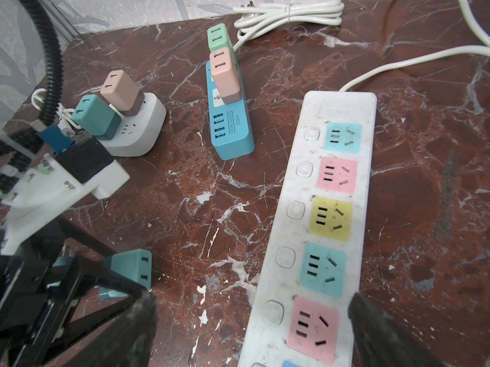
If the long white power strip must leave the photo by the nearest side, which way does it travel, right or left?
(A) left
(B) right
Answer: B
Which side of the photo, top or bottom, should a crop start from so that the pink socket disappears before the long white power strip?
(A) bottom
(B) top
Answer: A
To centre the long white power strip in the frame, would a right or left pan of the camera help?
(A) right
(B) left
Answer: A
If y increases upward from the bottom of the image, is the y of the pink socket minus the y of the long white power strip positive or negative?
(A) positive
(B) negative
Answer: B
